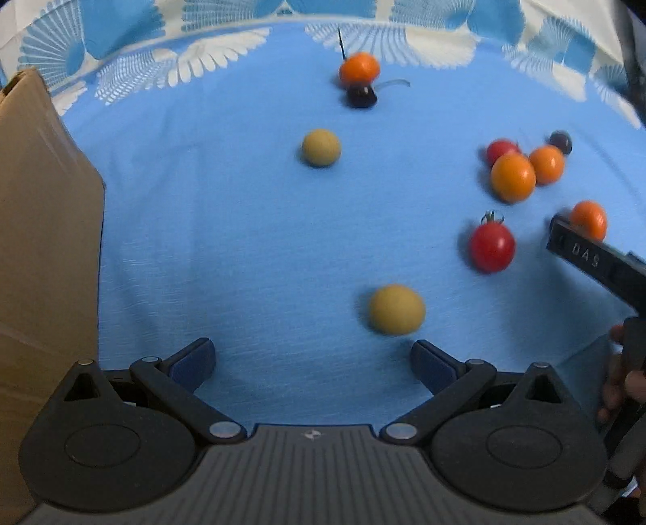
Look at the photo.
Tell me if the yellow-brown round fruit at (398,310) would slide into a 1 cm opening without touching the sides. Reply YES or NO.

NO

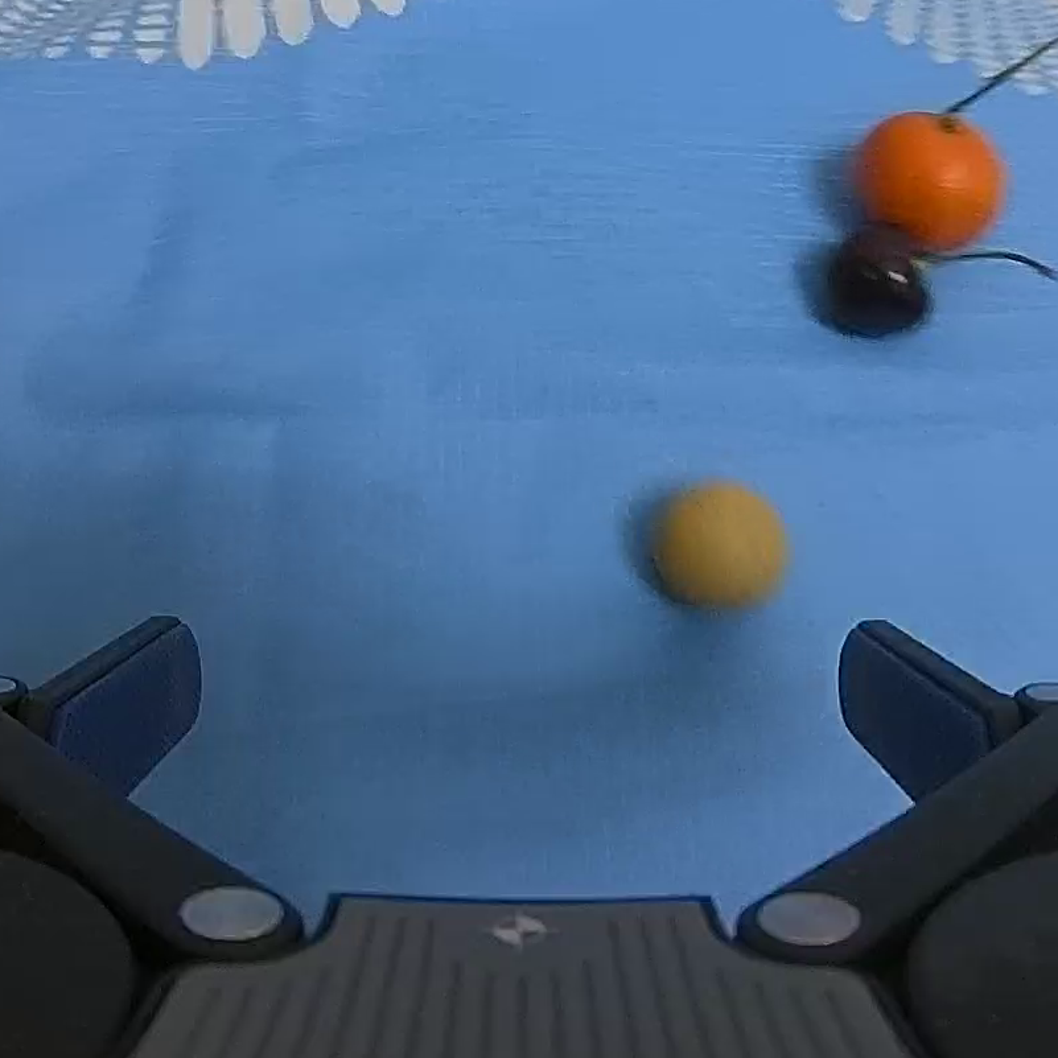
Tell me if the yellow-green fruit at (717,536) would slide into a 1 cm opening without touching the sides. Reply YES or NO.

NO

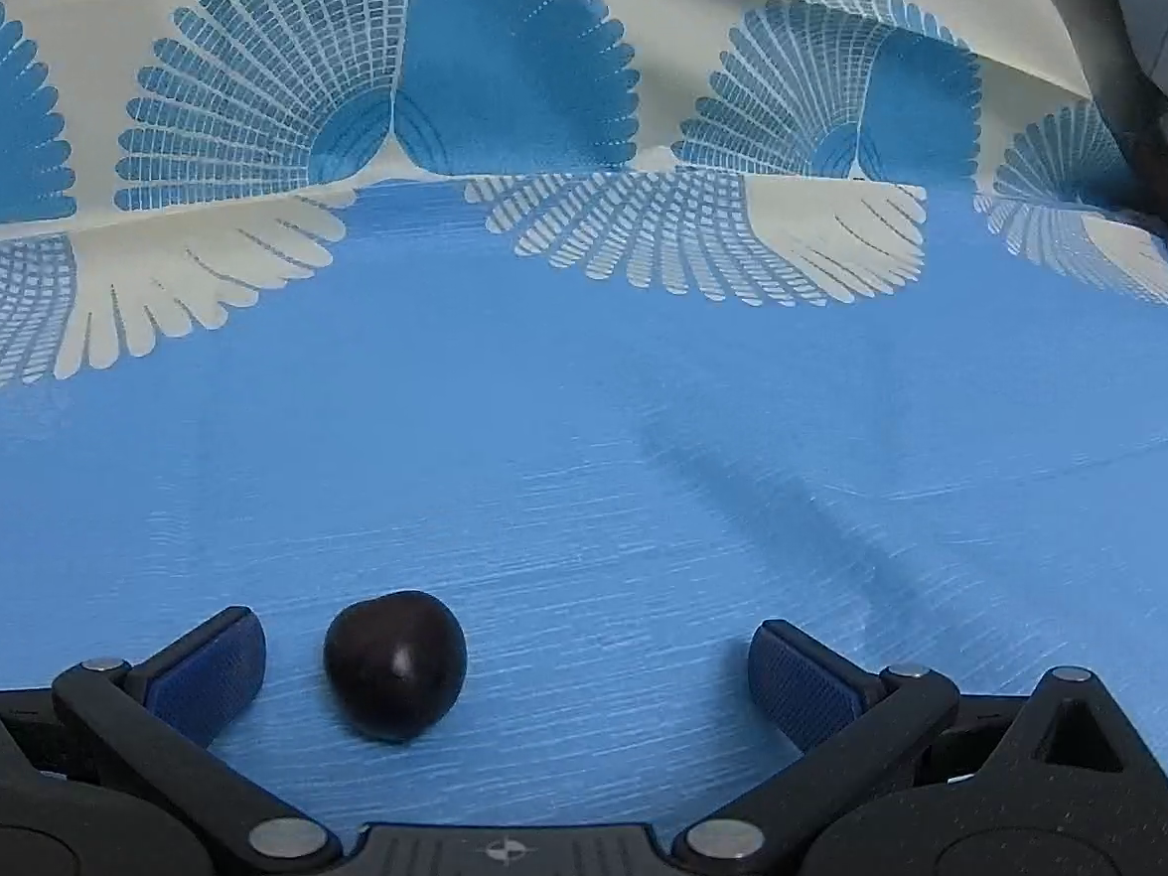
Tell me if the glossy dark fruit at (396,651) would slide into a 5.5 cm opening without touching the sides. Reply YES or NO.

YES

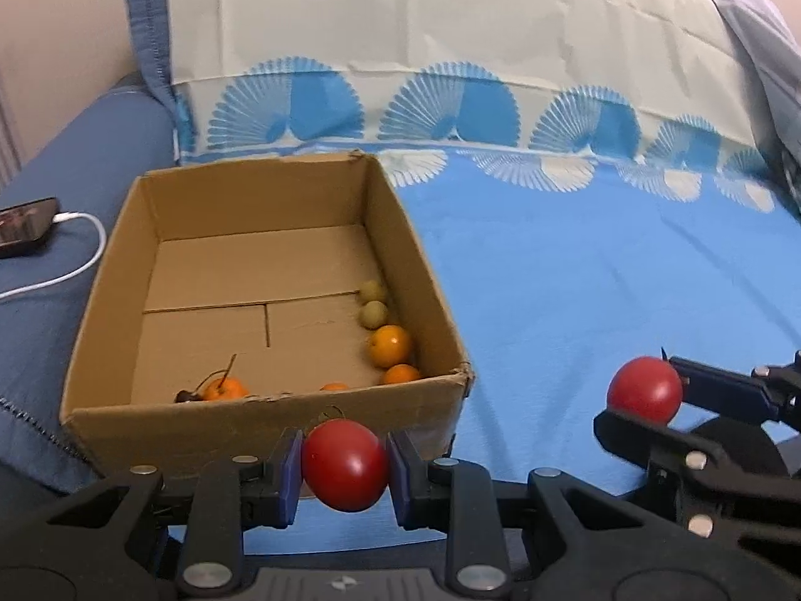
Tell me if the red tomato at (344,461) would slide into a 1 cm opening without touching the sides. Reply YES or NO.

NO

